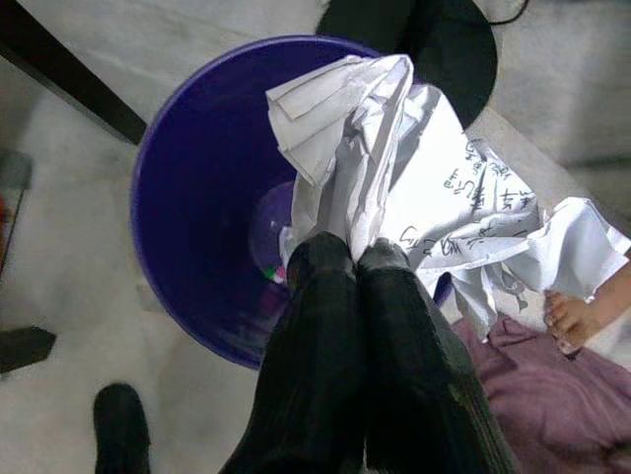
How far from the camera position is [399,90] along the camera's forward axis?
12.5cm

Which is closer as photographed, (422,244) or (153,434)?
(422,244)

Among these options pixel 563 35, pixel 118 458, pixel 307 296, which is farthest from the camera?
pixel 563 35

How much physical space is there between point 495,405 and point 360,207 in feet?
1.798

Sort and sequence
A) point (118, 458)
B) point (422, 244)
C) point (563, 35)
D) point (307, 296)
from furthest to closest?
point (563, 35) > point (118, 458) > point (422, 244) > point (307, 296)

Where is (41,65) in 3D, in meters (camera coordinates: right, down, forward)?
(-0.255, -0.158, 0.374)

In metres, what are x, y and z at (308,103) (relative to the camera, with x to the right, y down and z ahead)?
(-0.002, -0.042, 0.129)

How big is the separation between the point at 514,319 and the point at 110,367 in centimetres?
59.7

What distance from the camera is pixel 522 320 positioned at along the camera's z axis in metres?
0.605

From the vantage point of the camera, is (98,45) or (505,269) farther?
(98,45)

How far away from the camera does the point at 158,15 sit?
0.609 m

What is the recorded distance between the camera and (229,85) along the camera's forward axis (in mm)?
306

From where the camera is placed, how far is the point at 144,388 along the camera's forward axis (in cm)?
57.6

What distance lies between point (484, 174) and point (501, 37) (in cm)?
62.9

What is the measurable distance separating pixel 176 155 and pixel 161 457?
1.549ft

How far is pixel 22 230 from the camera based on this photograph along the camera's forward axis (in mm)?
586

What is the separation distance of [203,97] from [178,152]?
0.049 m

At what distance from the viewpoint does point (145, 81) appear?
60.1cm

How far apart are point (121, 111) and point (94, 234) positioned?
18.7 centimetres

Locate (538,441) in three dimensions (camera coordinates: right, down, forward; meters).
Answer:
(0.285, 0.263, 0.510)

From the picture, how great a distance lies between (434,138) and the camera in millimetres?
136

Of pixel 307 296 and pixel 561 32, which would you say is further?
pixel 561 32

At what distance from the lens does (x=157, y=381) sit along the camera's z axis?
577 mm
